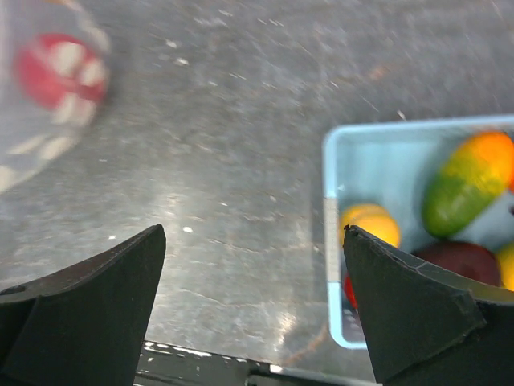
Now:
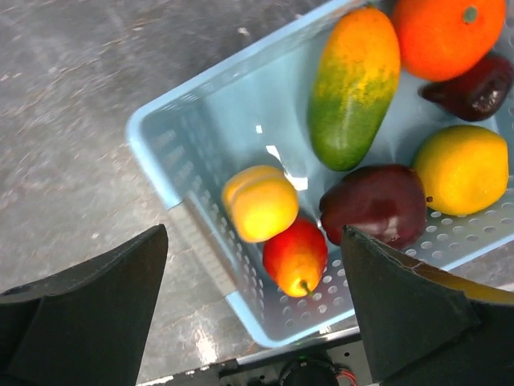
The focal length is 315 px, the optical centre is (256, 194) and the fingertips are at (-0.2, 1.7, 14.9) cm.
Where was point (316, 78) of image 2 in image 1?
[447, 162]
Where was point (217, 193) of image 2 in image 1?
[340, 210]
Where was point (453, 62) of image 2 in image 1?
out of view
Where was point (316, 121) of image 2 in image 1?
[438, 189]
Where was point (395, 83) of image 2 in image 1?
[505, 188]
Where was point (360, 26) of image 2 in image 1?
[496, 142]
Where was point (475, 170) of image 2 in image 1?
out of view
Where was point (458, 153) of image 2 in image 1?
out of view
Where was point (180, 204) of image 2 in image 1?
[335, 198]
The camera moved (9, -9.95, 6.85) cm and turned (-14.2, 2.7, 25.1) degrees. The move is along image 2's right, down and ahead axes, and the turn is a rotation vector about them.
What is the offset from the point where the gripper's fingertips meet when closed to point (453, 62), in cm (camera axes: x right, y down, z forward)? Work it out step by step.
Same point in image 1: out of view, so can't triangulate
Depth by eye: about 22.9 cm
Right of the camera: about 14.5 cm
Down from the camera: about -9.7 cm
From the fingertips = (right, down, depth) - fingertips = (14.5, -9.7, 22.9) - (-0.2, 1.7, 14.9) = (14.7, -11.4, 8.0) cm
Between the fingers? no
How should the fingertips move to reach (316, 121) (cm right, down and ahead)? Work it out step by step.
Same point in image 1: (438, 189)
Lens distortion: small
Corrected for the turn = (438, 189) rotated by (14.2, -2.7, -25.1) degrees = (393, 34)
Shift in y = 34 - 121 = -87 px
Pixels from centre = 34 - 194 = -160 px
Depth = (focal length * move down - pixels from centre * move ahead) / shift = (315 * (-9.95) - (-160) * 6.85) / (-87) = (-3134.25 - (-1096)) / (-87) = -2038.25 / (-87) = 23.4 cm
Right of the camera = (x - centre x) * depth / focal length = (316 - 256) * 23.4 / 315 = 4.5 cm
Down from the camera = (y - centre y) * depth / focal length = (121 - 194) * 23.4 / 315 = -5.4 cm
From the fingertips = (right, down, depth) - fingertips = (4.5, -5.4, 23.4) - (-0.2, 1.7, 14.9) = (4.7, -7.1, 8.5) cm
Between the fingers? no
